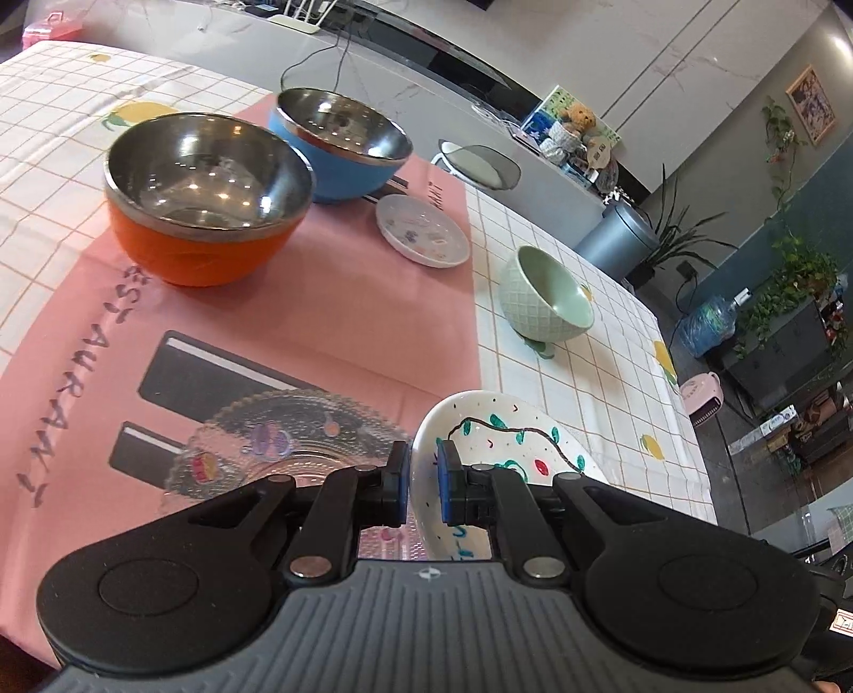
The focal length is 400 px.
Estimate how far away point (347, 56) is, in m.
1.08
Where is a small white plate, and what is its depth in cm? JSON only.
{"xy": [416, 230], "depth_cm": 35.8}
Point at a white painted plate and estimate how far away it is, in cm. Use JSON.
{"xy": [484, 422], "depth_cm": 18.6}
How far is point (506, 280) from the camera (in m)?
0.34
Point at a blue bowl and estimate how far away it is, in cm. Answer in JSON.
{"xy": [360, 169], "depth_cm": 27.0}
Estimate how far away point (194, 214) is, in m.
0.19
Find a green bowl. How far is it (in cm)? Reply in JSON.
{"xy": [546, 306], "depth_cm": 30.5}
